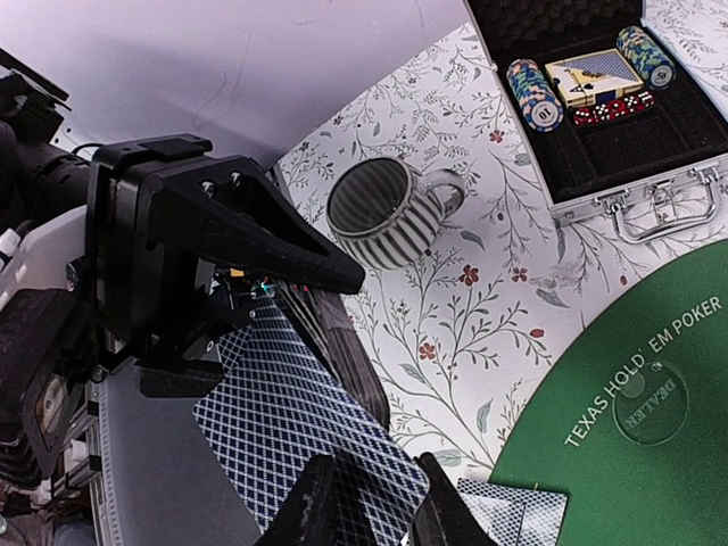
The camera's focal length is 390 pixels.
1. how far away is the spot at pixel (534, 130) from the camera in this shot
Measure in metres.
About 0.342 m.
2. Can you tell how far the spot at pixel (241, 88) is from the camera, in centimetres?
About 52.8 cm.
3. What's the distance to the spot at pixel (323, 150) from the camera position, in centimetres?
About 52.5 cm.
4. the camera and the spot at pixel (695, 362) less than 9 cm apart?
No.
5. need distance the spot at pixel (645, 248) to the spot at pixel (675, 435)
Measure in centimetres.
About 14.9 cm.
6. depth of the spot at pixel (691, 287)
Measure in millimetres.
About 228 mm.
